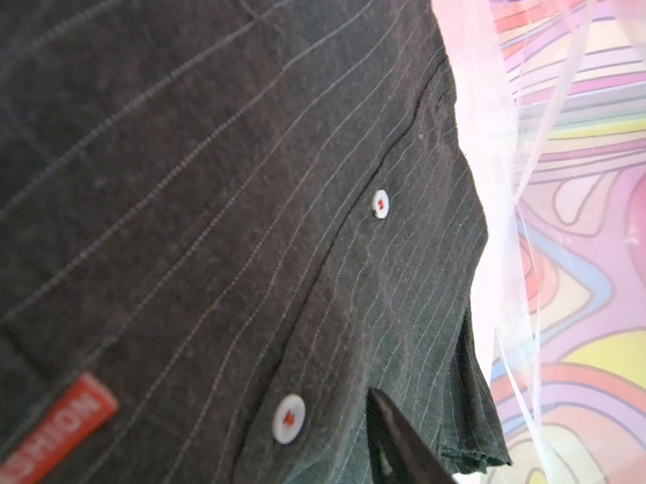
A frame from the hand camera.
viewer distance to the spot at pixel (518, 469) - 441 mm.
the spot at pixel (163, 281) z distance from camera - 59 mm.
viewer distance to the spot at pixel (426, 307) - 186 mm.
